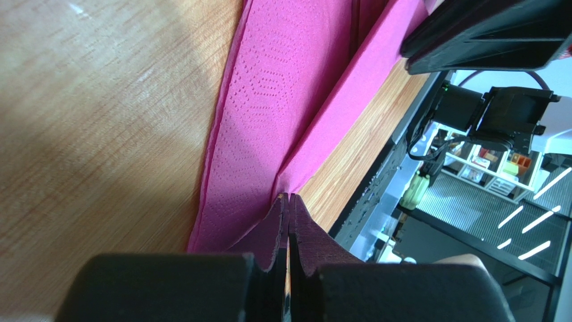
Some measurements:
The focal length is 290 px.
Distance of the point at 443,174 relative to the point at 342,114, in cm? No need to be exact. Just the number.
Answer:
471
In terms of depth, which comes first from the camera: the point at 14,52 or the point at 376,180?
Answer:
point at 14,52
Could you check which is nearer to the camera, the point at 443,174 or the point at 315,124?
Answer:
point at 315,124
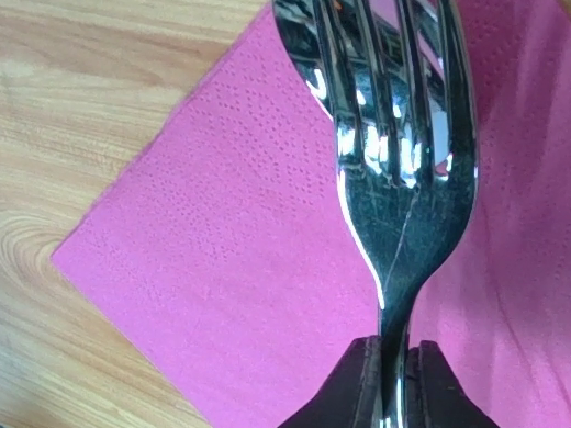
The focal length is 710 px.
Distance of the point at 401,149 relative to the point at 115,162, in cm? No need to be exact. Just the number.
Answer:
11
In terms of depth, which comes first from the camera: the point at 205,348 or the point at 133,56?
Answer:
point at 133,56
Could you check which is nearer to the camera, the point at 242,180 or the point at 115,162?
Answer:
point at 242,180
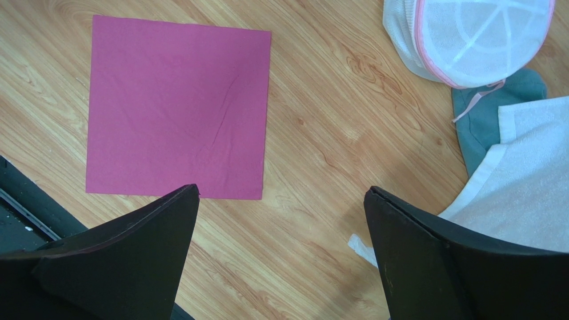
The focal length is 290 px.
Distance of the point at 52,170 relative to the point at 341,242, in cm? No need to be exact. Just the number.
Answer:
35
In terms of depth, which comes first from the camera: the point at 74,301 or the point at 396,103?
Answer:
point at 74,301
Could you check which is nearer to the camera, the point at 523,237 or the point at 383,302?
Answer:
point at 523,237
